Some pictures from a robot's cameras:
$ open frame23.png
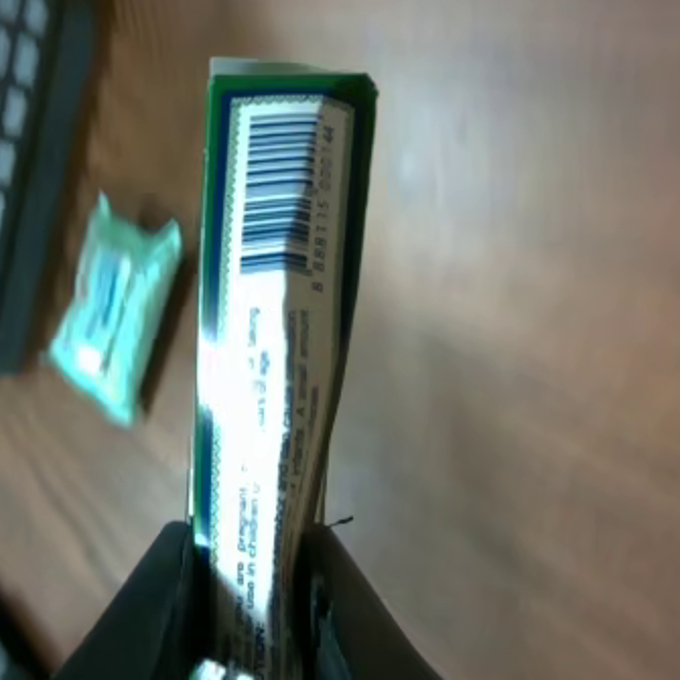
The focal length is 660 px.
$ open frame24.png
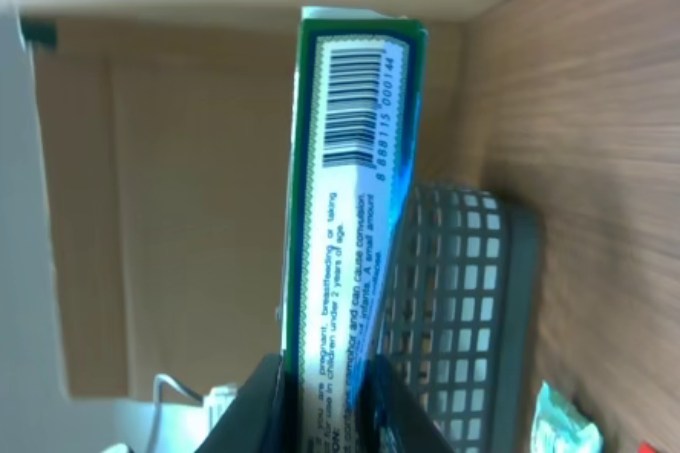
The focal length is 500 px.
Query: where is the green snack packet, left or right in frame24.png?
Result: right
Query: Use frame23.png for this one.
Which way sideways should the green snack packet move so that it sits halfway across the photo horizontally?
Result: right
